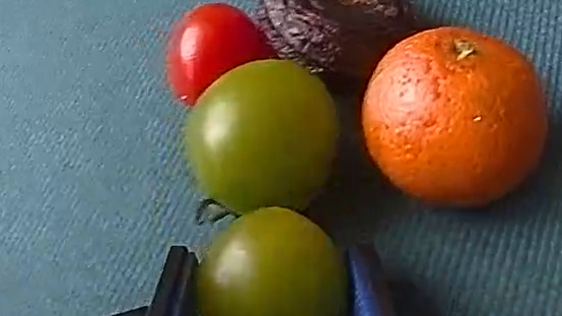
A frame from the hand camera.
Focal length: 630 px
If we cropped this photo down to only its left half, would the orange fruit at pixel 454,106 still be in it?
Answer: no
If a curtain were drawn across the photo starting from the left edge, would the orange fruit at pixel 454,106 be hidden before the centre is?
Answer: no
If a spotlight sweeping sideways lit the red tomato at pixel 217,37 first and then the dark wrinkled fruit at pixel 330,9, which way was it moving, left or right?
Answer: right
